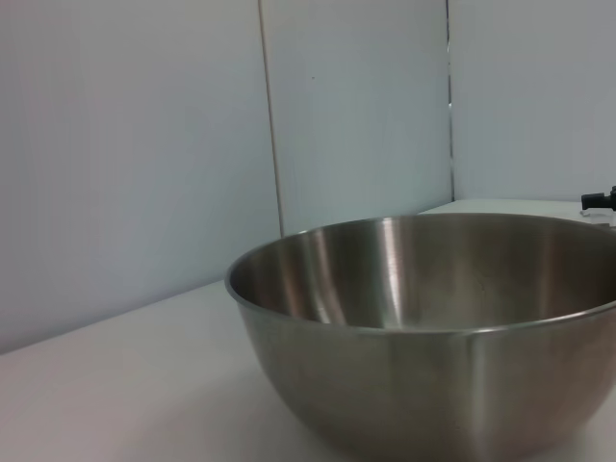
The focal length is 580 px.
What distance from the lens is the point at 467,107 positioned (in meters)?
0.954

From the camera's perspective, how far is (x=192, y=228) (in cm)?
62.0

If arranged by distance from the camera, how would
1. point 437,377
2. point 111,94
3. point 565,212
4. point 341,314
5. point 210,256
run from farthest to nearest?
point 565,212 > point 210,256 > point 111,94 > point 341,314 > point 437,377

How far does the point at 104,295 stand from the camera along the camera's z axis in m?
0.556

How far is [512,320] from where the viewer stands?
0.380 metres

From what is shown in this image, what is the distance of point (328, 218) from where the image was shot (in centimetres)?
77.7

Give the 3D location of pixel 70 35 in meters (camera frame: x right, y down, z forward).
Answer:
(-0.198, -0.171, 0.510)

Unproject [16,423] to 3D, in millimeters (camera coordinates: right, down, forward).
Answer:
(-176, 117, 366)

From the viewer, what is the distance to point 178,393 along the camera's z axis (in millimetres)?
385

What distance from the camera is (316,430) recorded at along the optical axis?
277mm

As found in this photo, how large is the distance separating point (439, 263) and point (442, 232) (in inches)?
0.87

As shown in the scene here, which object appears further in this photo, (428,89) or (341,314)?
(428,89)

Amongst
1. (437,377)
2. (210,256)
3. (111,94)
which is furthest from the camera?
(210,256)

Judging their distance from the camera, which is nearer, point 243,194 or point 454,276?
point 454,276

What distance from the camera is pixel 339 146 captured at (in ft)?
2.554

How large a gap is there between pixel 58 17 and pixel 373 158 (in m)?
0.462

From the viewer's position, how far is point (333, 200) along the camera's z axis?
2.558 feet

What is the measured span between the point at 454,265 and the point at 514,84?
1.911 feet

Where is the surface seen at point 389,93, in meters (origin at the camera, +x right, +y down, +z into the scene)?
(0.126, -0.201, 0.845)

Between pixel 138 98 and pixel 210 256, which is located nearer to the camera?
pixel 138 98

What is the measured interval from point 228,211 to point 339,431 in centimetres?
42.1

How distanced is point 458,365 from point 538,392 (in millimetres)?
36

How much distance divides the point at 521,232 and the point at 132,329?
327mm
